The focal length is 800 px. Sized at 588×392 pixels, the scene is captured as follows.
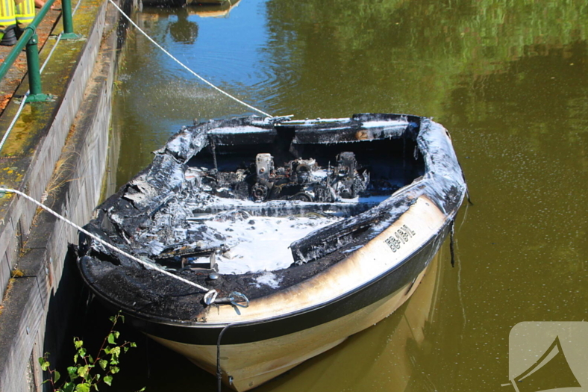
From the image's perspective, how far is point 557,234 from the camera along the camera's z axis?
21.7 feet

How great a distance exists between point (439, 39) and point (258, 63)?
2.99m

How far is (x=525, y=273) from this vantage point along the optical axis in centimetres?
610

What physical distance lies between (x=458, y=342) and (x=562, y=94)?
531 cm

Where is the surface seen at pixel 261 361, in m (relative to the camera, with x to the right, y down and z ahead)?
(-0.19, 0.96, 4.66)

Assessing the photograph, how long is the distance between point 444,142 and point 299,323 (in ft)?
8.24

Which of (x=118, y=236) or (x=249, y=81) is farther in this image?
(x=249, y=81)

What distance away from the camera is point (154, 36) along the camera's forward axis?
13323 millimetres

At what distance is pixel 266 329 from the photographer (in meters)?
4.39

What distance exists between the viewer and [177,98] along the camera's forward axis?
9.93m

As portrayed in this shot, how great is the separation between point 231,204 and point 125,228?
1.11 metres

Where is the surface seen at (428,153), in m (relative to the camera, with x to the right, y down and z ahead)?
(1.04, -0.33, 6.15)

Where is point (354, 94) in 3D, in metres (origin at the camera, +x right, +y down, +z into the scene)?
(0.75, -1.27, 9.98)

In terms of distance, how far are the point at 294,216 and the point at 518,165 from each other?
2827mm

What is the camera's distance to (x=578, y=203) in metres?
7.08

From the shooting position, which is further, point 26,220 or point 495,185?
point 495,185

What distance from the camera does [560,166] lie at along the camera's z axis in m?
7.79

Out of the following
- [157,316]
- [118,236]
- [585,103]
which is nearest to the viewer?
[157,316]

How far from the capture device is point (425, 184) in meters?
5.58

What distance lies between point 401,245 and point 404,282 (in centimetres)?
37

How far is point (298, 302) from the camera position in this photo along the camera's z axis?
4.43 metres

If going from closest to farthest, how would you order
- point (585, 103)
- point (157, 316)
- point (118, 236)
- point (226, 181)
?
point (157, 316) < point (118, 236) < point (226, 181) < point (585, 103)

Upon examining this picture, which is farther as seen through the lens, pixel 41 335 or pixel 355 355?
pixel 355 355
